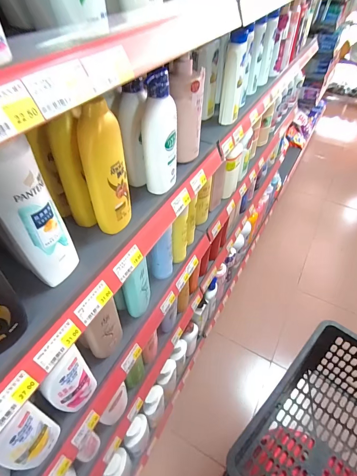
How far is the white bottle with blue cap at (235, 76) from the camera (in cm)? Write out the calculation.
Opposite edges: (239, 28), (227, 125)
Physical size ≈ 24.1 cm
Size in pixels = √((239 - 227)² + (125 - 28)²) = 98 px
Focal length ≈ 290 px
Distance from the camera = focal length · physical size / size in pixels = 290 · 24.1 / 98 = 71.3 cm
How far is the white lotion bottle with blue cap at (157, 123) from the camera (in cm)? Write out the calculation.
Opposite edges: (159, 69), (158, 195)
Physical size ≈ 21.7 cm
Size in pixels = √((159 - 158)² + (195 - 69)²) = 126 px
Distance from the camera = focal length · physical size / size in pixels = 290 · 21.7 / 126 = 49.9 cm
